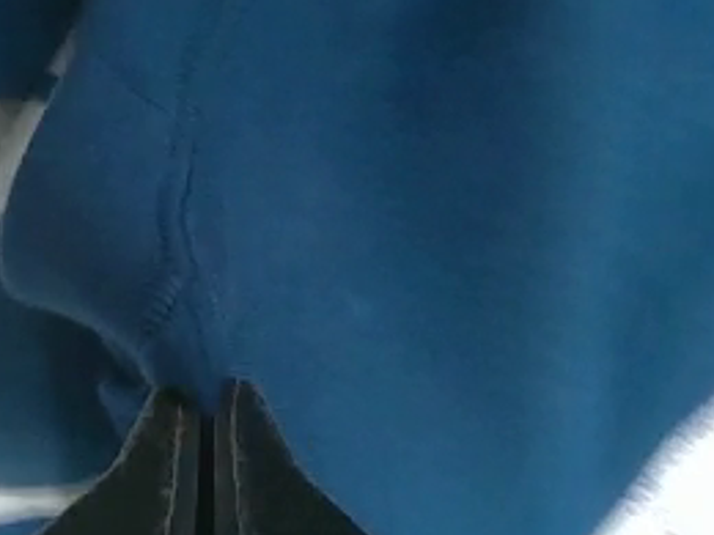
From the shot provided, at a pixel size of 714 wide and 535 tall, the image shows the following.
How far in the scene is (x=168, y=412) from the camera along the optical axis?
12.5 centimetres

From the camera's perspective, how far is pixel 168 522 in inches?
3.61

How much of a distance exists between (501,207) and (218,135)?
4.9cm

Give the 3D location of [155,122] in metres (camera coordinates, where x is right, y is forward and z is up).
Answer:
(-0.030, 0.155, 0.021)

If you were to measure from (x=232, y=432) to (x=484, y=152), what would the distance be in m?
0.077

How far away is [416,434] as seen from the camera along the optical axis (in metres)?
0.191

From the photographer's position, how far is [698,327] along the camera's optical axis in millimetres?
271

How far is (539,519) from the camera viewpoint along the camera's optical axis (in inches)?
8.07

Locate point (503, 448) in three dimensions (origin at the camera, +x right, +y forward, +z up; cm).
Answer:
(2.5, 19.6, -3.2)

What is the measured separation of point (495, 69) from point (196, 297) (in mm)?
60

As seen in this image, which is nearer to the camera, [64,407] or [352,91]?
[352,91]

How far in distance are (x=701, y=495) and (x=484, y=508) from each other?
0.478 feet

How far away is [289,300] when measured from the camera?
0.174m

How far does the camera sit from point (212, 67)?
15.8 cm

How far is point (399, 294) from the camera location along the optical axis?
0.182 m

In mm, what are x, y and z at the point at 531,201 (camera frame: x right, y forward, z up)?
(28, 181, 11)

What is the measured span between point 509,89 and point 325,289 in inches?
1.70

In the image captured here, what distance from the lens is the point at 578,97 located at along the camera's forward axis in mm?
179

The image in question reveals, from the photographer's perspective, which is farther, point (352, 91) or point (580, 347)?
point (580, 347)

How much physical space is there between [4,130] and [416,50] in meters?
0.074

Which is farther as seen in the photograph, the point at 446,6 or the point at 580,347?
the point at 580,347
